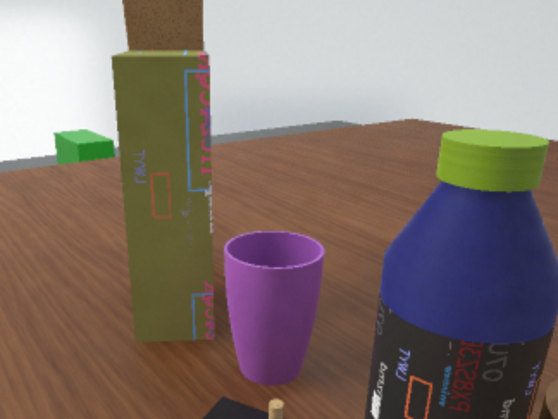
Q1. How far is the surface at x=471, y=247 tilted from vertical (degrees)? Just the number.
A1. 29

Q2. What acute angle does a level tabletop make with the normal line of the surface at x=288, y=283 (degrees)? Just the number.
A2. 1

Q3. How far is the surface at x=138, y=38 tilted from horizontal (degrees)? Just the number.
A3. 63

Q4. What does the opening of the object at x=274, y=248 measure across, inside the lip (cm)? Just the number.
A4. 4.7

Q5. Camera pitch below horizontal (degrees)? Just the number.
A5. 18

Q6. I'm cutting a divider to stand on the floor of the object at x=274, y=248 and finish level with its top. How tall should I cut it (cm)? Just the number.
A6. 6.8

